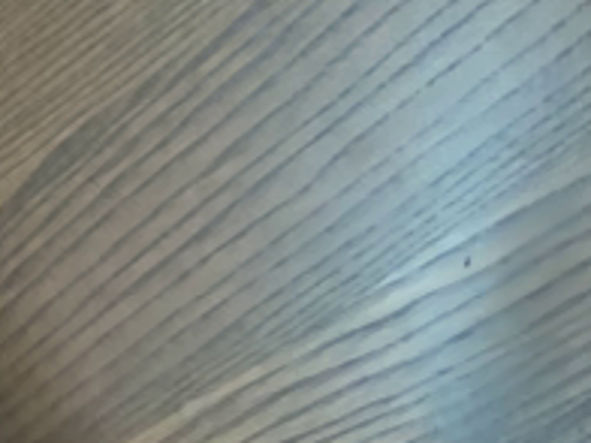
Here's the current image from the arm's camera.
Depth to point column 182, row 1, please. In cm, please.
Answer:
39.1 centimeters
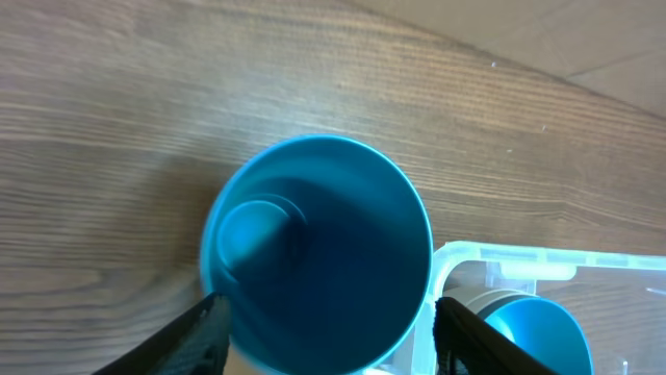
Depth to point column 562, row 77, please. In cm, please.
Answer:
41.6 centimeters
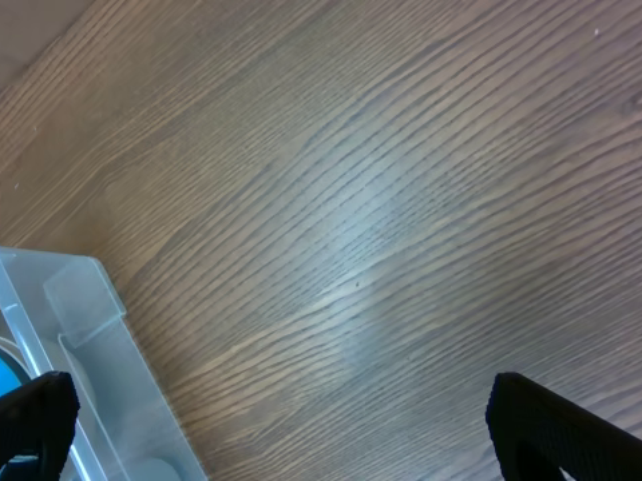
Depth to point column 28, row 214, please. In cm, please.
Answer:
43.5 centimeters
